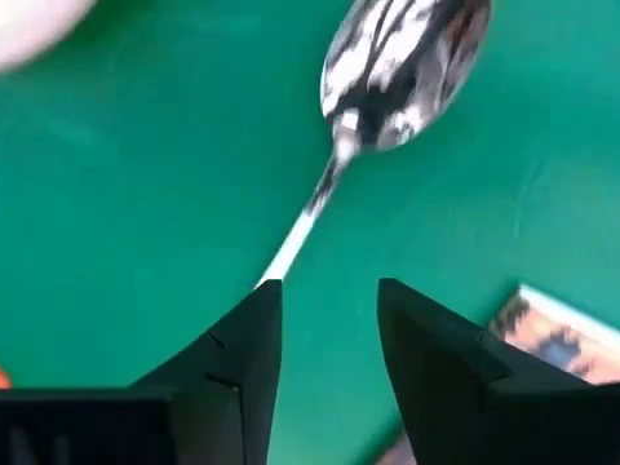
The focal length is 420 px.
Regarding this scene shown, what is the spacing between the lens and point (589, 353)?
0.146 m

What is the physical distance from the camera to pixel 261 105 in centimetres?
13.0

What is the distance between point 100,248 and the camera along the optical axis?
0.163 m

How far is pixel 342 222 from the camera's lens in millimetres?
141

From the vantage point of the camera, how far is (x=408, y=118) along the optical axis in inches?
4.62

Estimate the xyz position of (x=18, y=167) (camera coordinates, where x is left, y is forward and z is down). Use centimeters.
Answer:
(10.9, 15.4, -2.4)

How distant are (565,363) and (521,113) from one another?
9.0 cm

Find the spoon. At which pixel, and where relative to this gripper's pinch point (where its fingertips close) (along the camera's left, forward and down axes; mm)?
[398,58], offset (-15, 1, -63)

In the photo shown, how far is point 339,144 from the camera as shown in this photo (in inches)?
5.06

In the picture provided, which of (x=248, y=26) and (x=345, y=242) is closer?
(x=248, y=26)

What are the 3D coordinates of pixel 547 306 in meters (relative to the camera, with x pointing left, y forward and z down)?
(-0.079, 0.142, 0.025)

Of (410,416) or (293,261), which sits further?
(293,261)

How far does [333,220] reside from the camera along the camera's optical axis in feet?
0.464

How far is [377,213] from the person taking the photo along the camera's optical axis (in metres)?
0.138

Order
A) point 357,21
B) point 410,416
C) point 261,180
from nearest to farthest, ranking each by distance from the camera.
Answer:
point 410,416, point 357,21, point 261,180

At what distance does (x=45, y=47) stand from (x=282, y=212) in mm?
92

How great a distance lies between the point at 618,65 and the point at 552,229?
0.048 metres

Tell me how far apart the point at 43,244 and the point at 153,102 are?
0.081 meters
